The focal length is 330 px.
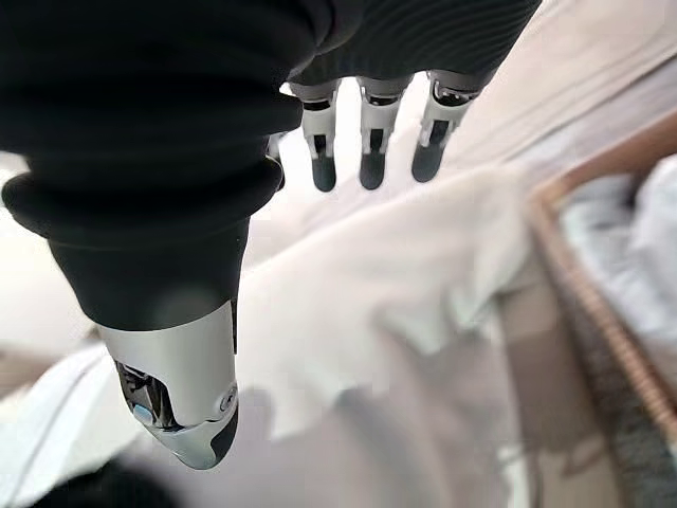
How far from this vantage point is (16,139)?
4.6 cm

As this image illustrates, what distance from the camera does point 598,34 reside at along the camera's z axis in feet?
2.461

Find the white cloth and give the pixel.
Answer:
(381, 275)

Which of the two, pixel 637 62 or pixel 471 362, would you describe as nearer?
pixel 471 362

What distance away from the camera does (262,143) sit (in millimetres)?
64

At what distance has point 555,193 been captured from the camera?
409 millimetres

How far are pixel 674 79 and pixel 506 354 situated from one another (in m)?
0.655

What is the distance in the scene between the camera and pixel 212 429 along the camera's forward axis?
98 millimetres

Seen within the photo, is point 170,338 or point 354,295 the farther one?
point 354,295

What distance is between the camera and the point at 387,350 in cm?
29.8

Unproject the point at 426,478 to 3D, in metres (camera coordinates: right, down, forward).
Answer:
(0.077, 0.161, 0.256)

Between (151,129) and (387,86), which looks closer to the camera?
(151,129)

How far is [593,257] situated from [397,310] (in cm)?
21.9

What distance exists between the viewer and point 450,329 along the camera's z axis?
0.341m

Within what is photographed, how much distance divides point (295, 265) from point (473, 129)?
30.08 inches

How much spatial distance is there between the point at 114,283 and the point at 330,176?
0.122m

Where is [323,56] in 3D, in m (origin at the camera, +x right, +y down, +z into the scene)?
(-0.001, -0.055, 0.087)

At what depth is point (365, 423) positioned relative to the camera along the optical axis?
264 millimetres
